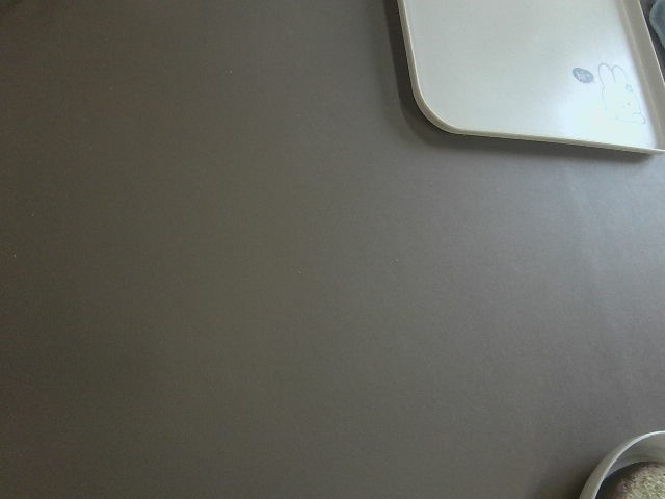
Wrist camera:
> distance camera pixel [29, 252]
Maybe 24.7 cm.
> What's the length of the vector from pixel [29, 252] to pixel [183, 117]?
About 11.6 cm, straight-line.
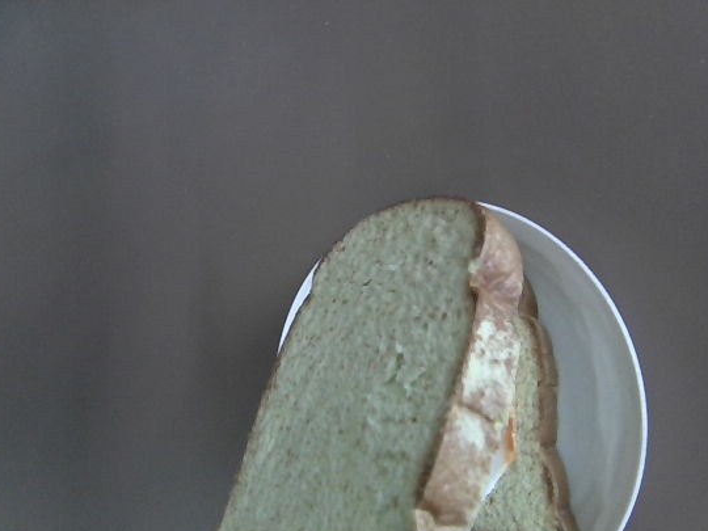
> distance camera pixel [300, 43]
Maybe 41.0 cm.
> What's the length of the vector from pixel [373, 266] to pixel [215, 513]?
About 29.6 cm, straight-line.
